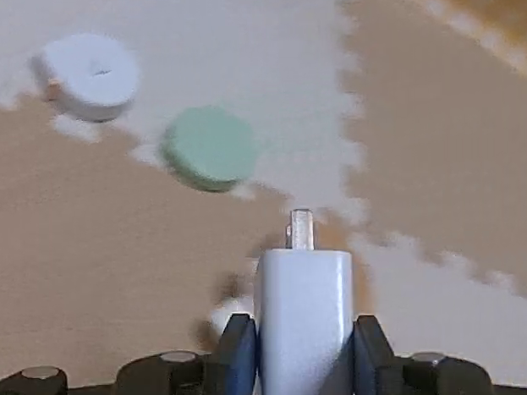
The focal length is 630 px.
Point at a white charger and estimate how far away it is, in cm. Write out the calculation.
Location: (304, 285)
Edges: (257, 322), (352, 321)
Apparent span = √((352 − 257)² + (322 − 321)²) = 95 px
Real span ≈ 2.2 cm
Distance from the camera = focal length × real span ÷ apparent span = 630 × 2.2 ÷ 95 = 14.6 cm
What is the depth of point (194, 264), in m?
0.315
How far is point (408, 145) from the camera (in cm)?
47.1
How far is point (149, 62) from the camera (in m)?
0.372
